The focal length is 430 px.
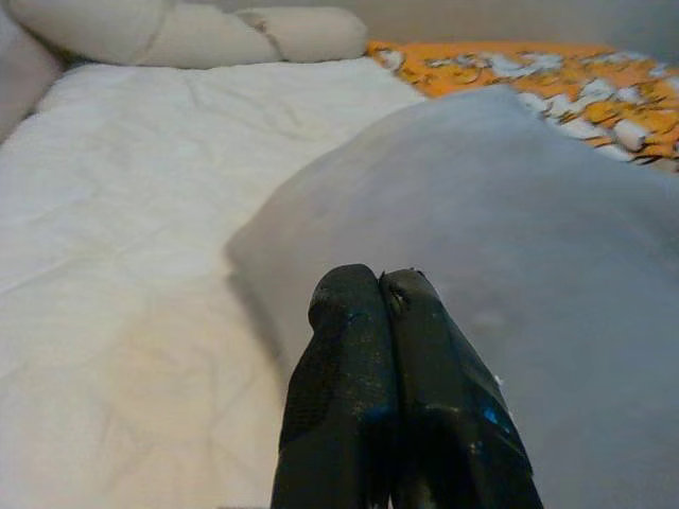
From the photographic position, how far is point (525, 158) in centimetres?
25.4

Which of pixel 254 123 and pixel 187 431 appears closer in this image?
pixel 187 431

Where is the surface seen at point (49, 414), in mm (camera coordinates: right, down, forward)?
(-195, 103, 293)

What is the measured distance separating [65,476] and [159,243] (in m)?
0.239

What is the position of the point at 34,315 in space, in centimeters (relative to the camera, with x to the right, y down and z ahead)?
(-25.3, 4.6, 36.0)

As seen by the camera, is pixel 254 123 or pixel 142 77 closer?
pixel 254 123

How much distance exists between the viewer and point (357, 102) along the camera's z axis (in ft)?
2.731

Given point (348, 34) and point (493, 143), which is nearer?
point (493, 143)

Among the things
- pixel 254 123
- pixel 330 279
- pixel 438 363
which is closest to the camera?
pixel 438 363

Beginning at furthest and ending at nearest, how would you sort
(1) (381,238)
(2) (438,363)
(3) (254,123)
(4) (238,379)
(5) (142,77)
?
(5) (142,77) > (3) (254,123) > (4) (238,379) > (1) (381,238) > (2) (438,363)

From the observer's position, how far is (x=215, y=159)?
0.610 m

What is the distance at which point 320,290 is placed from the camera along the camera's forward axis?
0.090 m

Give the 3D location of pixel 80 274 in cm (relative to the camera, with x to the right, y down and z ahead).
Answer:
(-24.2, 1.4, 40.4)

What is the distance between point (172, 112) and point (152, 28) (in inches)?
12.12

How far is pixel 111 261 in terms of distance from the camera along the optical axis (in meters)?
0.423

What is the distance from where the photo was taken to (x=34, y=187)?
20.56 inches

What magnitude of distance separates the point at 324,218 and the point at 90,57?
885 mm

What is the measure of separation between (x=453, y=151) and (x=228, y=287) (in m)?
0.235

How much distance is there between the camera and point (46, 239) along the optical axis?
0.445 m

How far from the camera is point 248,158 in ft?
2.033

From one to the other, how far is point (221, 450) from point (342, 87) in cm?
77.7

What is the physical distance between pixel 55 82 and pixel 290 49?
1.591 ft

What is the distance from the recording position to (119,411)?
0.973 ft
